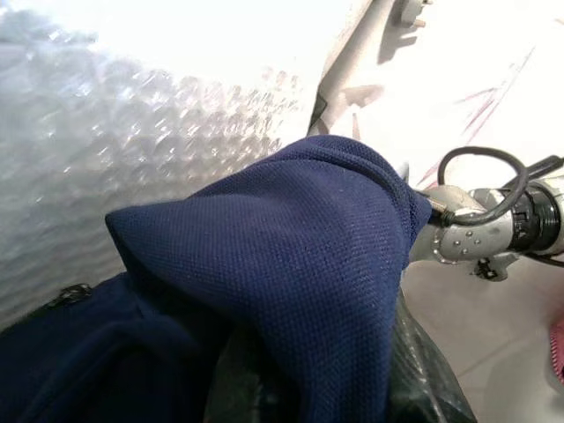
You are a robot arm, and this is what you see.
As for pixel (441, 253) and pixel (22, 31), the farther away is pixel (441, 253).
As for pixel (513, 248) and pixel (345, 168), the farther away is pixel (513, 248).
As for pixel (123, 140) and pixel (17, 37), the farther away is pixel (123, 140).
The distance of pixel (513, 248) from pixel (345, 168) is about 0.25m.
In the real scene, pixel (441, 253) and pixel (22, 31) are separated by 0.26m, point to point.
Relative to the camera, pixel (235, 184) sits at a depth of 0.09m.
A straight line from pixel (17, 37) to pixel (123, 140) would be 0.04m long.
